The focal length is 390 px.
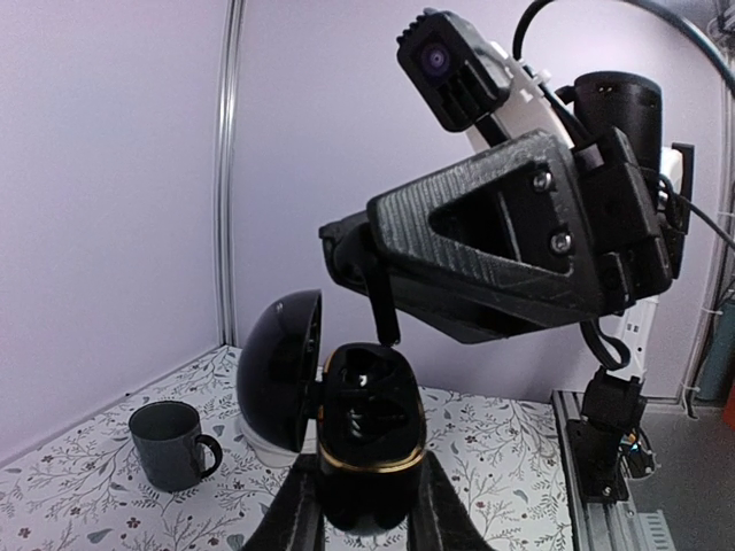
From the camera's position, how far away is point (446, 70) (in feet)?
0.486

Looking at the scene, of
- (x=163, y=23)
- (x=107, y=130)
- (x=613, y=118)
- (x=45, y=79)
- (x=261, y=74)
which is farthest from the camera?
(x=261, y=74)

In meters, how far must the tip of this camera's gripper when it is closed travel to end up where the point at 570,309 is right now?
0.075

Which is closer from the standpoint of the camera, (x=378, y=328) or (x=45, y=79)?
(x=378, y=328)

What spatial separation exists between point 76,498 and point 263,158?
0.706 meters

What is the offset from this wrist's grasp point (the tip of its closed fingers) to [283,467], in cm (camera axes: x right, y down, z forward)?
(-10.8, 21.0, 37.3)

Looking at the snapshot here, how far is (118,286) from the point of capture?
1.946 feet

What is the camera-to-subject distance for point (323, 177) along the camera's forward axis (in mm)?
753

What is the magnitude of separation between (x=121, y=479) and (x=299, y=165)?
0.639 m

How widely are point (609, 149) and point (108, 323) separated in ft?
2.334

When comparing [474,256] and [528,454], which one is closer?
[474,256]

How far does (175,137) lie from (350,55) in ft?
1.245

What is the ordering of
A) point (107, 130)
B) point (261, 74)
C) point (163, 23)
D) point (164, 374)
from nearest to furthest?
point (107, 130), point (163, 23), point (164, 374), point (261, 74)

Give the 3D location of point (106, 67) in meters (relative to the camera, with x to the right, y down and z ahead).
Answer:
(-0.425, -0.336, 0.489)

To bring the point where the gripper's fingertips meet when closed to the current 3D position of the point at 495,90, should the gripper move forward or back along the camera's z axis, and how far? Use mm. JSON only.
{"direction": "forward", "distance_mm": 46}

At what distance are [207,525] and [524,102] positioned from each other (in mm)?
477

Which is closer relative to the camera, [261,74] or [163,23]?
[163,23]

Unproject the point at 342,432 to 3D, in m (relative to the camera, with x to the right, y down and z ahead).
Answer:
(-0.004, 0.031, 0.072)

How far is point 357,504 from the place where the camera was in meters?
0.064

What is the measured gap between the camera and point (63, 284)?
1.587 feet

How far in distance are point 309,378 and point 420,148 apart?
0.652 m

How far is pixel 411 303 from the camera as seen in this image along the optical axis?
0.379 feet

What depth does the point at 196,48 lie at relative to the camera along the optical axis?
67.7 cm

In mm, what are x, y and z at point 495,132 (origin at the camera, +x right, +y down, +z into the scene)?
(57, -60, 156)

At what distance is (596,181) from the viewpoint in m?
0.115

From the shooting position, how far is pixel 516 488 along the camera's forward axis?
0.428 metres

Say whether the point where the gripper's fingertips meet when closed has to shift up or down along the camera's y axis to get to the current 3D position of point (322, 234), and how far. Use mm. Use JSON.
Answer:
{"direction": "up", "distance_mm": 62}
